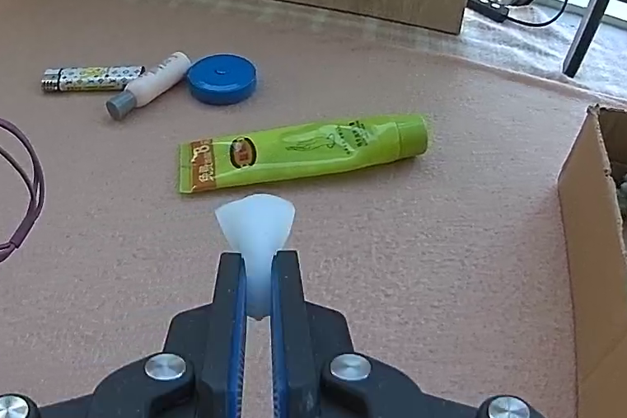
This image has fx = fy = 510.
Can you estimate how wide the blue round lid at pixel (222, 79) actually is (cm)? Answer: Approx. 5.2 centimetres.
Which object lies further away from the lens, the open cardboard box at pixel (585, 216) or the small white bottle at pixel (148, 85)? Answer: The small white bottle.
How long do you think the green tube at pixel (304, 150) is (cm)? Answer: Approx. 15.8 centimetres.
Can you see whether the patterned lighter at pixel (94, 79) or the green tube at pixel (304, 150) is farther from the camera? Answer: The patterned lighter.
